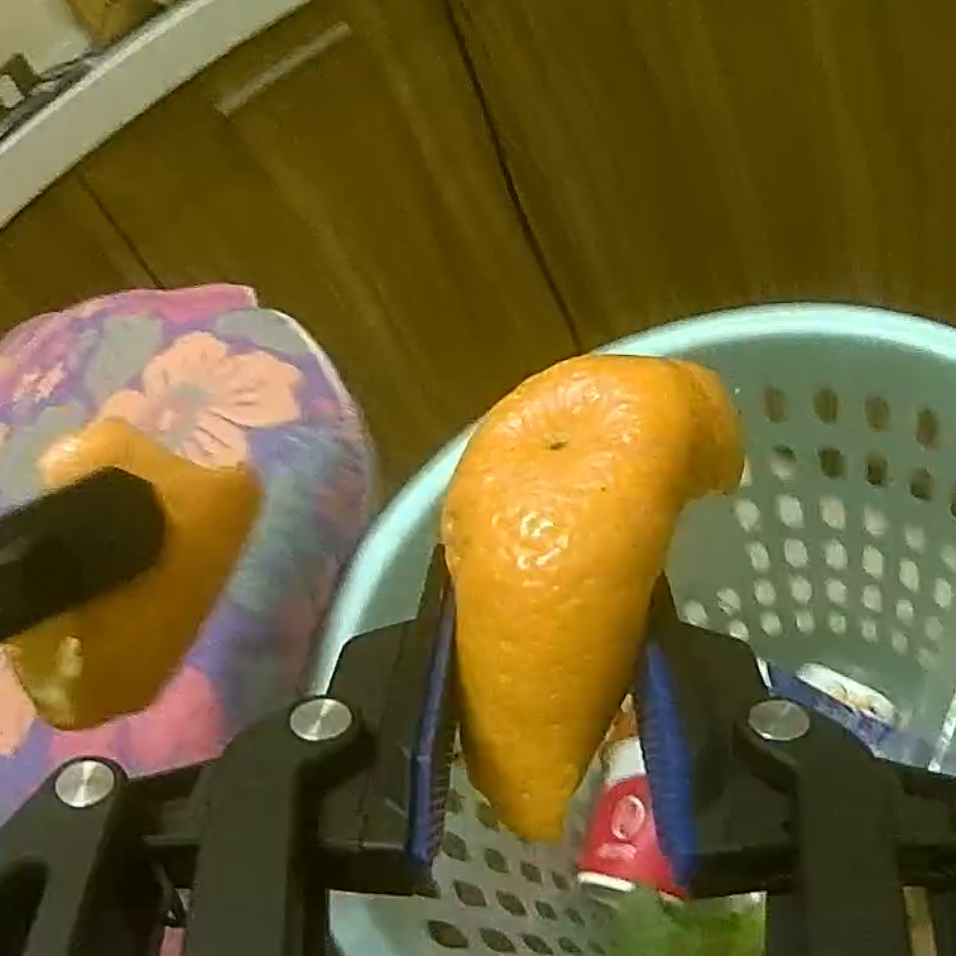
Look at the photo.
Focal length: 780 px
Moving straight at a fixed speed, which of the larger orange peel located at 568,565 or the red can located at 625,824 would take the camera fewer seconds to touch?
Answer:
the larger orange peel
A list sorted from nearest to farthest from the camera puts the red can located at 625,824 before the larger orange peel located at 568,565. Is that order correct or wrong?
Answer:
wrong
